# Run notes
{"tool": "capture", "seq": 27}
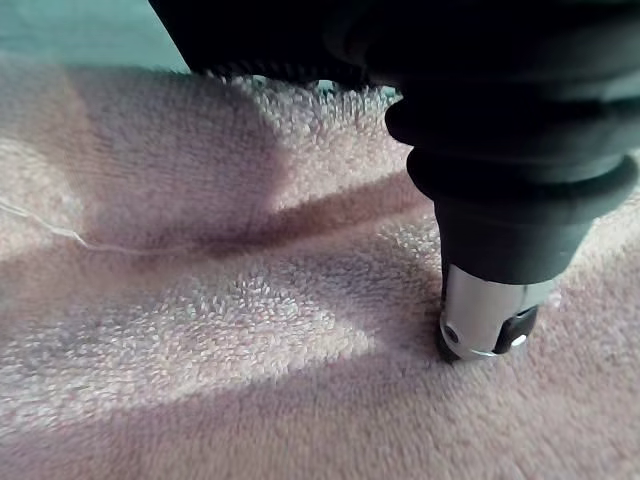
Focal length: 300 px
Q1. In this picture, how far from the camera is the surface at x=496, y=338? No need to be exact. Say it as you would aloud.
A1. Nine centimetres.

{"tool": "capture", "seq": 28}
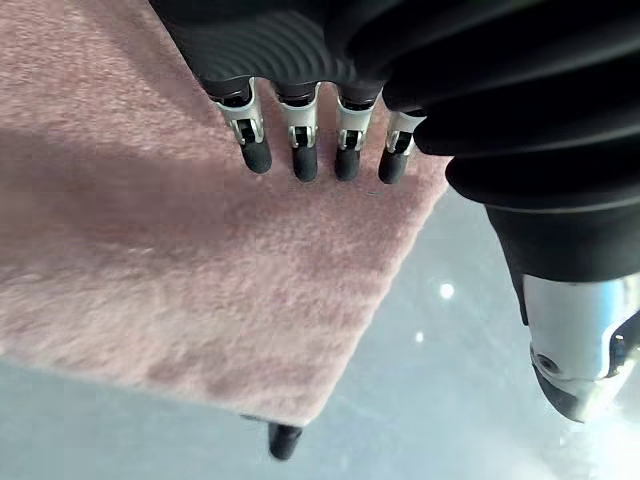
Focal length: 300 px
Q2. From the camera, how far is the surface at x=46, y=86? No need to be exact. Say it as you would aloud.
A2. Fifteen centimetres.

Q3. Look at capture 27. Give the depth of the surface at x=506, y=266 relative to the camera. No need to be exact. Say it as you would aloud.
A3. Seven centimetres.

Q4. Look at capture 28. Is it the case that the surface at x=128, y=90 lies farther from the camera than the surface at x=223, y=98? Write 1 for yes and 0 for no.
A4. 1

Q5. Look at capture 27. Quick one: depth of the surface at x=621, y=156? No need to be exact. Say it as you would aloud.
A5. Six centimetres.

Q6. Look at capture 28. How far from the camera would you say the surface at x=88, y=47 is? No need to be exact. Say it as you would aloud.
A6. Fifteen centimetres.

